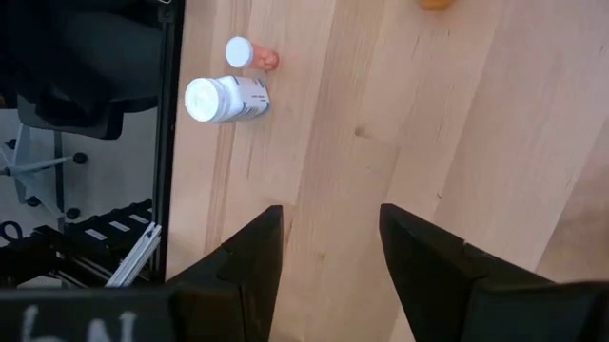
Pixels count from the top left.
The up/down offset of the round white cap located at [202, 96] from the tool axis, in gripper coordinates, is 2.2 centimeters up.
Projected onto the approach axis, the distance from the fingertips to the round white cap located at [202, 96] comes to 18.7 centimeters.
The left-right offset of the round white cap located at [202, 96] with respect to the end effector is 10.3 centimeters to the left.
